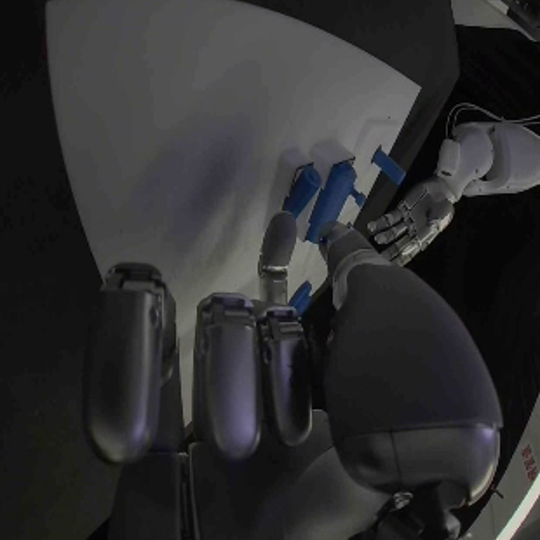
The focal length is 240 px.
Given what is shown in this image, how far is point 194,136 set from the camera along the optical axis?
0.300 ft

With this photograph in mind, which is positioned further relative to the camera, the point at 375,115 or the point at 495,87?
the point at 495,87

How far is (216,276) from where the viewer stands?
163mm

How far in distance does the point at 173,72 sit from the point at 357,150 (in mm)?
205

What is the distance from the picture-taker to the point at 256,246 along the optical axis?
0.604 feet

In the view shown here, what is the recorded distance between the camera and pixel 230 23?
7.0 cm

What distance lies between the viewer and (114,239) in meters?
0.09

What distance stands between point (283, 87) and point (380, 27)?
10.3 centimetres

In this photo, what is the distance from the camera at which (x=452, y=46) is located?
261 mm

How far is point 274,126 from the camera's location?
12.2 centimetres

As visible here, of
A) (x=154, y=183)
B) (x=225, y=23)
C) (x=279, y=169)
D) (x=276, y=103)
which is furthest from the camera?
(x=279, y=169)

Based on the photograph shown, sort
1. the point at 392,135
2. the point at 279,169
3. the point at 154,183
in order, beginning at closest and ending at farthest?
the point at 154,183
the point at 279,169
the point at 392,135

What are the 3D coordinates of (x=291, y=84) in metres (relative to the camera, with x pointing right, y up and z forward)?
(0.009, 0.080, 0.111)

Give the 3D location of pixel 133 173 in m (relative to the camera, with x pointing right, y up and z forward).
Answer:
(-0.053, 0.029, 0.080)

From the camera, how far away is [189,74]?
0.07 metres

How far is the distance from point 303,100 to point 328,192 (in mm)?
66

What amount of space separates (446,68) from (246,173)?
19.31 inches

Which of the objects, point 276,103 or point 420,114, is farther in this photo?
point 420,114

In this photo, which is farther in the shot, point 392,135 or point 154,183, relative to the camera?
point 392,135

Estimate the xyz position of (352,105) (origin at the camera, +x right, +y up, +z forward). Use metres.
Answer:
(0.064, 0.109, 0.166)

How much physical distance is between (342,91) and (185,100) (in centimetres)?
11.9

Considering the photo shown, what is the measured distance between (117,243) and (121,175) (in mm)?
25

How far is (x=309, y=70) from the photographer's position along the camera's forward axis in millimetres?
113
